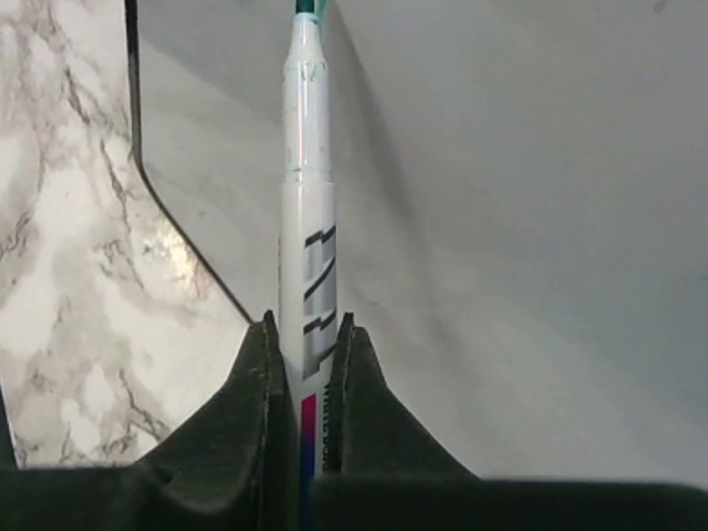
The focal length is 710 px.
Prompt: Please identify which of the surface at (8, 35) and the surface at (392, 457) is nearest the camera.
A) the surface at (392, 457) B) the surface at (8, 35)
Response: A)

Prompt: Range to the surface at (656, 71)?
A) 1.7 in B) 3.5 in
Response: B)

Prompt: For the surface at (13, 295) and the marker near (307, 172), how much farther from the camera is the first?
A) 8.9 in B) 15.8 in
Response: A)

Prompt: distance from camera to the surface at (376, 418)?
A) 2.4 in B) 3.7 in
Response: B)

